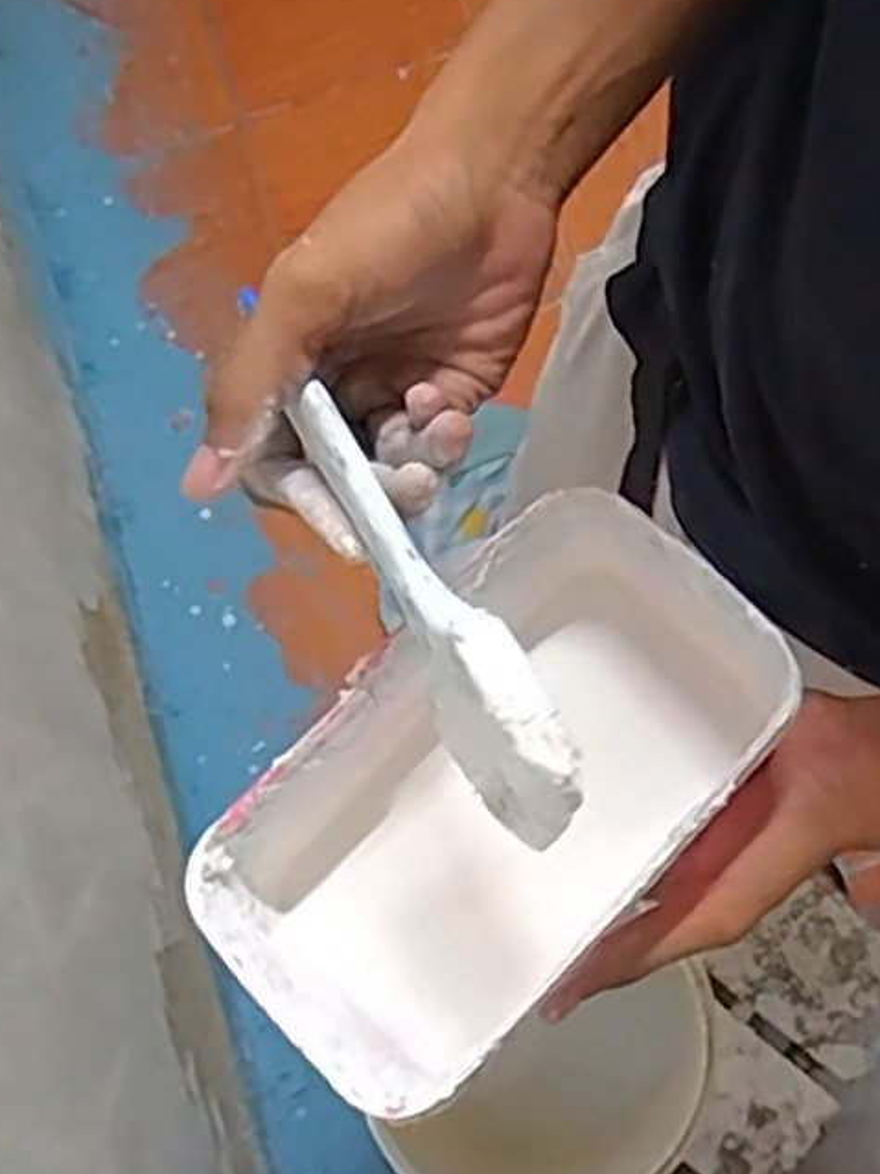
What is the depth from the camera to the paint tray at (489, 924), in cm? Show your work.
Opposite edges: (717, 573), (285, 1037)
Real span across the line of sight ≈ 20.6 cm
Span in pixels = √((717 − 285)² + (1037 − 573)²) = 634 px
Focal length ≈ 1230 px
Distance = focal length × real span ÷ span in pixels = 1230 × 20.6 ÷ 634 = 40.0 cm
